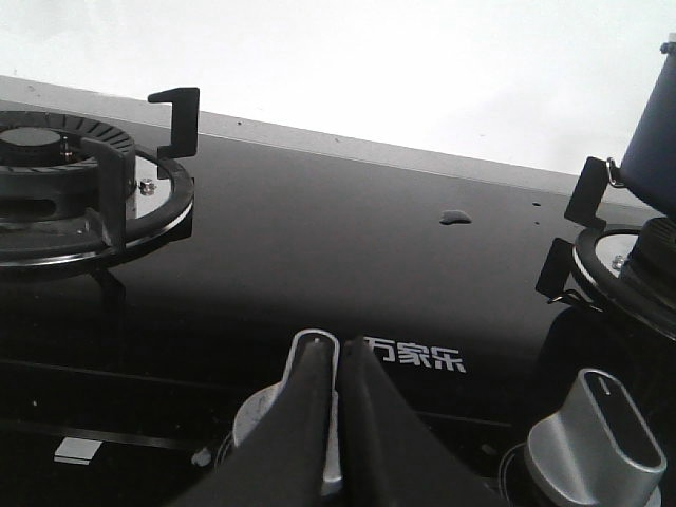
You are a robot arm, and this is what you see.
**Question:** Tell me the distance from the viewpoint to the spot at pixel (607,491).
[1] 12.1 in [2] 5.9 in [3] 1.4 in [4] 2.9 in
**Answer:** 2

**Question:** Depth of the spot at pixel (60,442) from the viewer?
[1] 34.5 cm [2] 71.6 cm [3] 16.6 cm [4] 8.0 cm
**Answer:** 3

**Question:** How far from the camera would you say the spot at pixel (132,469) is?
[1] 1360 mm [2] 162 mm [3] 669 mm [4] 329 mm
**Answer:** 2

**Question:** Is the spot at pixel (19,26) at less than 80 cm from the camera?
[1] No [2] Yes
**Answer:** 2

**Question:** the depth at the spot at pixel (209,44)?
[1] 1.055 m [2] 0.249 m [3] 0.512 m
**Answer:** 3

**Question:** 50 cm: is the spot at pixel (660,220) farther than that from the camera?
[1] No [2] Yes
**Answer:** 1

